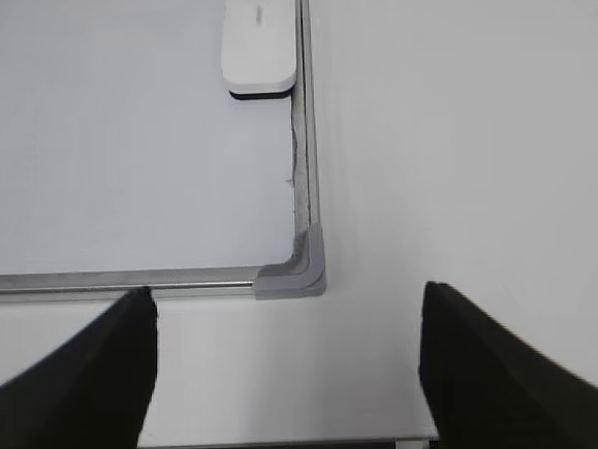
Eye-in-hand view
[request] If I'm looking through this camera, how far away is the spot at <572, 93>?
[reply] 0.413 m.
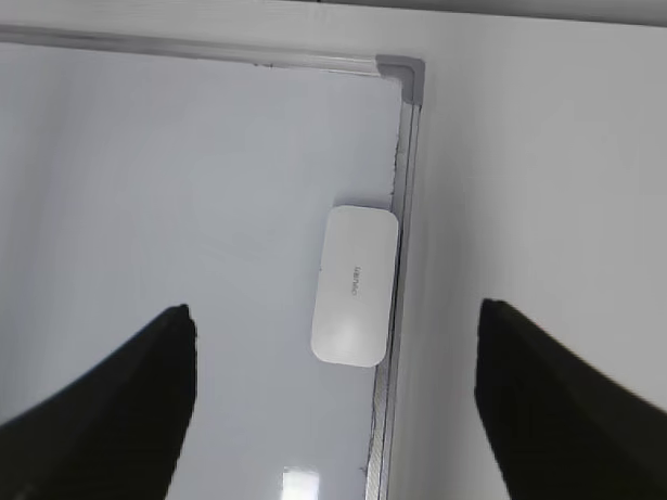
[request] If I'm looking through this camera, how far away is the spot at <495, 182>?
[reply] 0.477 m.
